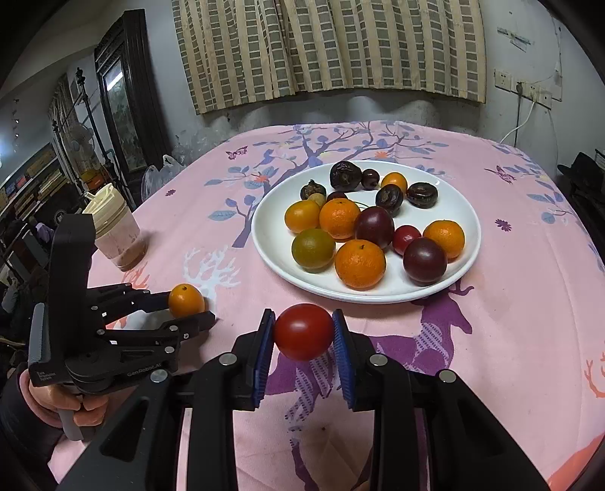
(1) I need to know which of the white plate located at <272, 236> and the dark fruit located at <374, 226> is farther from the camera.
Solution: the white plate
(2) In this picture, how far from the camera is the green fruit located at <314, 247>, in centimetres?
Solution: approx. 20.4 cm
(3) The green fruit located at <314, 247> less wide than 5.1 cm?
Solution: yes
